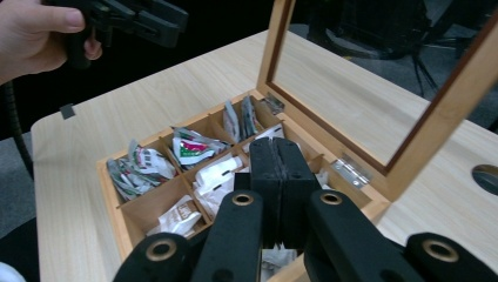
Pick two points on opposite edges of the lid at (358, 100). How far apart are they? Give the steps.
Real size ≈ 22.2 cm
Opposite edges: (265, 95), (473, 108)
Size in pixels = sqrt((473 - 265)^2 + (108 - 95)^2) = 208 px
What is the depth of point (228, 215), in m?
0.066
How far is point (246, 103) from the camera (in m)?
0.335
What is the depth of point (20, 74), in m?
0.289
